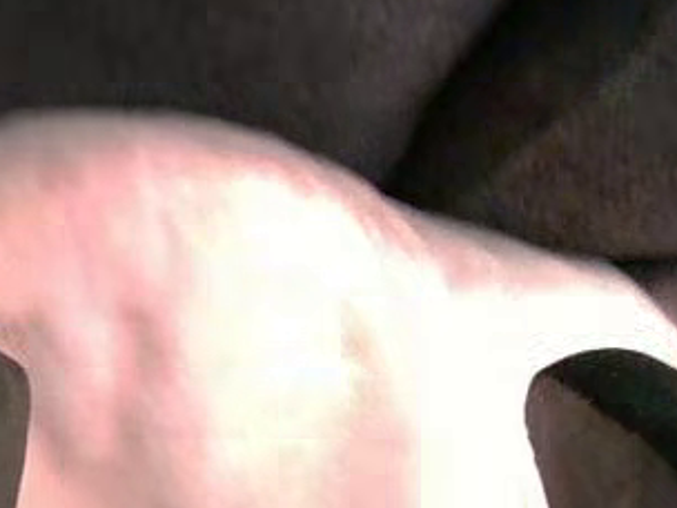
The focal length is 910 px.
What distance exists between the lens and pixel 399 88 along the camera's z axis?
0.593ft

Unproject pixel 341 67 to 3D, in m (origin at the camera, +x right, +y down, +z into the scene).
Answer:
(0.000, -0.034, 0.170)

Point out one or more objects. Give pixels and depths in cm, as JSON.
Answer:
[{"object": "pillow", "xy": [254, 469], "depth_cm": 14.6}]

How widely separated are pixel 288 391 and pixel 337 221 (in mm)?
33

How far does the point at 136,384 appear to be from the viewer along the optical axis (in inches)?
5.60

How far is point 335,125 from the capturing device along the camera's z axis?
0.19 m

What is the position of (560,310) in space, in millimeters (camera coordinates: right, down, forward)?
(47, 12, 199)

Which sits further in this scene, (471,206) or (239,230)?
(471,206)

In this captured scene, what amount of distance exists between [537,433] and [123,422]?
0.07 meters

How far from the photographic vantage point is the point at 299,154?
174 millimetres

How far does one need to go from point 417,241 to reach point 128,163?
0.06 m

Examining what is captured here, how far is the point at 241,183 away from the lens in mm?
155

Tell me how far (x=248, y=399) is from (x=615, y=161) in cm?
9.4

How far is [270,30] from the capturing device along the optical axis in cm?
15.7

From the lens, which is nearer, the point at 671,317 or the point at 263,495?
the point at 263,495

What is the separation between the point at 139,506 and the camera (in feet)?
0.47

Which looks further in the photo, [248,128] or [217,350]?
[248,128]

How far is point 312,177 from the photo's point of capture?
0.545ft
